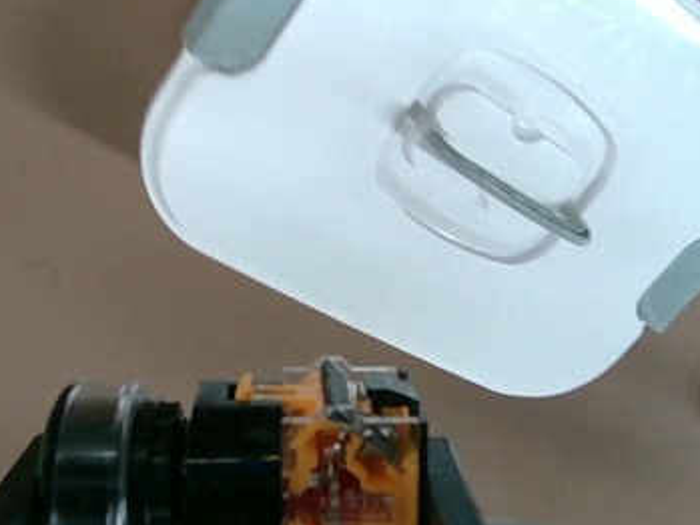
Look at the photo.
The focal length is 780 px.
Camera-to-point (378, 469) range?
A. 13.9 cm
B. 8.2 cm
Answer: A.
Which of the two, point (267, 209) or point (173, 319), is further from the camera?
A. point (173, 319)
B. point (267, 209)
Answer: A.
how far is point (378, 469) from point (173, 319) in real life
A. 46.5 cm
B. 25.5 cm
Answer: A.
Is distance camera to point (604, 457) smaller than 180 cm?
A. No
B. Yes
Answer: B.
